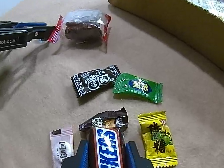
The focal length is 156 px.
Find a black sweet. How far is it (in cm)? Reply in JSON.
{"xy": [96, 81], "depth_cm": 14.7}
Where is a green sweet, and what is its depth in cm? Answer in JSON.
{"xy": [137, 87], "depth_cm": 14.4}
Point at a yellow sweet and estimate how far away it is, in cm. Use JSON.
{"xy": [158, 141], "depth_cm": 11.6}
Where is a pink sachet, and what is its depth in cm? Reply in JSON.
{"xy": [62, 147], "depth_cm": 12.8}
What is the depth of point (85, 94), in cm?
14.4
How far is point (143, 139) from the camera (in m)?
0.123
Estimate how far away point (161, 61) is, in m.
0.166
